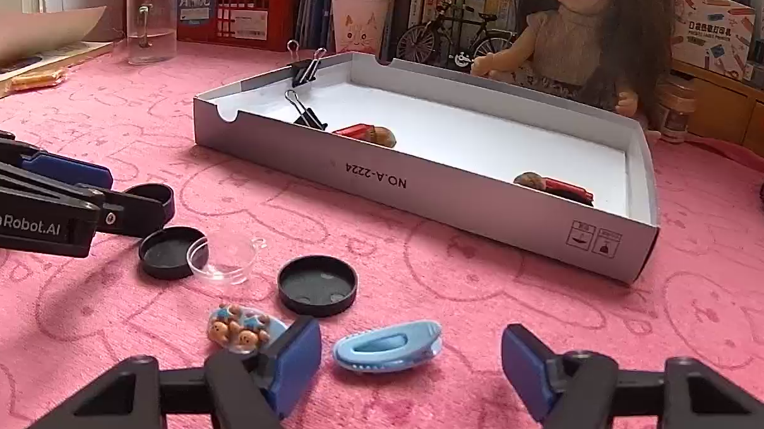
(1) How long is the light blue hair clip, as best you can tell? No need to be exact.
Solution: 0.04 m.
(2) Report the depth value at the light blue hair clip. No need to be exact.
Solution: Somewhere near 0.16 m.
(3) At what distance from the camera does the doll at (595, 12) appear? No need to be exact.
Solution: Depth: 0.43 m.
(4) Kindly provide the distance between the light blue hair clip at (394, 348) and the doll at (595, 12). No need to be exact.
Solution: About 0.42 m apart.
